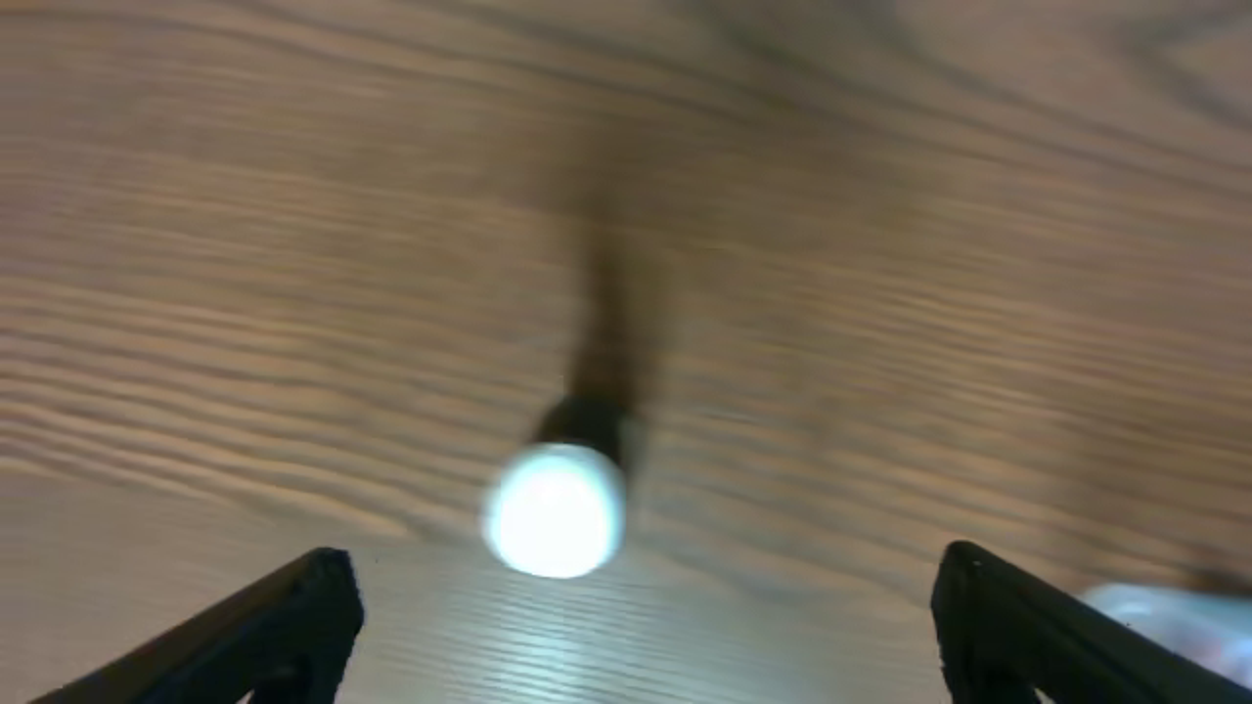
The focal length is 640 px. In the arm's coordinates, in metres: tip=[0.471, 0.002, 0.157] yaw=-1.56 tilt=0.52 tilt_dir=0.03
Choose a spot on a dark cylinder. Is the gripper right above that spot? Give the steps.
Dark cylinder: pixel (558, 503)
Spot straight below the gripper: (629, 506)
Gap right in the picture ≈ -0.017 m
Gap up in the picture ≈ 0.002 m
Picture right, in the arm's axes = (cos(yaw), sin(yaw)) = (cos(-1.56), sin(-1.56)) = (0.011, -1.000)
Picture up, in the arm's axes = (-sin(yaw), cos(yaw)) = (1.000, 0.011)
Move = gap right · picture right + gap up · picture up = -0.017 · (0.011, -1.000) + 0.002 · (1.000, 0.011) = (0.002, 0.017) m
New position = tip + move = (0.471, 0.002) + (0.002, 0.017) = (0.473, 0.019) m
Distance to move = √(0.002² + 0.017²) = 0.017 m
Lined up (within 0.02 m)? 0.017 < 0.02, so yes
